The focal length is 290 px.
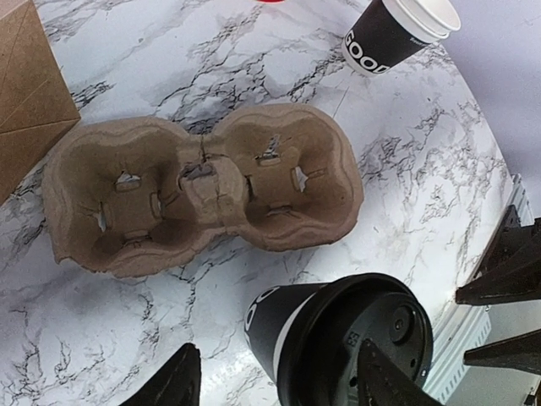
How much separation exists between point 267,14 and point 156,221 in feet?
0.831

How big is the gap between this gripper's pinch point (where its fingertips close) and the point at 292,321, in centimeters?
2.3

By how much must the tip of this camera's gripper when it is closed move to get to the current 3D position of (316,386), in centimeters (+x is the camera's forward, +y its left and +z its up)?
(0.7, -1.6, -1.9)

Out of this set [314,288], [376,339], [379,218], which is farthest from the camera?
[379,218]

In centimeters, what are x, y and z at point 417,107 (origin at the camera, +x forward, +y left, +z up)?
(33.8, -19.1, 13.6)

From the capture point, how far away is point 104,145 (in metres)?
0.155

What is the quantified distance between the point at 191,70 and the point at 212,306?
7.86 inches

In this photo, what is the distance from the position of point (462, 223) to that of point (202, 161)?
0.345m

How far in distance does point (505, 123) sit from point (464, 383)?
481 millimetres

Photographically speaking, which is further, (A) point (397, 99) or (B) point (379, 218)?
(A) point (397, 99)

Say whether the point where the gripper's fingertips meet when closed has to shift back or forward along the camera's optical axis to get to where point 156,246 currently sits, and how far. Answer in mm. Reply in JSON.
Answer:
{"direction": "forward", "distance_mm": 70}

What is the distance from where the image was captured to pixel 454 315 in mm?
303

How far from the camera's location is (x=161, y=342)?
18.2 cm

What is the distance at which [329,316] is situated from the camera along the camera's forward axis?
110mm

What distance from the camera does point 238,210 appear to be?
0.187 meters

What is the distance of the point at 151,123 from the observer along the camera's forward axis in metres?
0.165

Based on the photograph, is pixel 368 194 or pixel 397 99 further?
pixel 397 99

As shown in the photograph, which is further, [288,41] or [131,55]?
[288,41]

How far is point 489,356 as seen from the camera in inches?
3.74

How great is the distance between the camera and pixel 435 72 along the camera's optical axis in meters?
0.386

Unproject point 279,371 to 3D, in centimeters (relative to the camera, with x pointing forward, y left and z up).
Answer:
(10.6, -0.2, -6.8)

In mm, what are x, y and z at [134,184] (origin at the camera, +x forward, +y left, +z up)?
(190, 102, 17)

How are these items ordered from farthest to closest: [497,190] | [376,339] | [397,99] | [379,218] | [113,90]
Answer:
[497,190] → [397,99] → [379,218] → [113,90] → [376,339]

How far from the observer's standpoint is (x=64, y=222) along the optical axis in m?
0.134

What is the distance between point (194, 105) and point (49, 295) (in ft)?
0.624

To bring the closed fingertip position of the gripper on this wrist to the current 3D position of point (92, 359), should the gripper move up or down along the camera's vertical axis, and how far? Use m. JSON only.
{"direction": "down", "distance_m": 0.057}

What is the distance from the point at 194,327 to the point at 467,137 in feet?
1.528
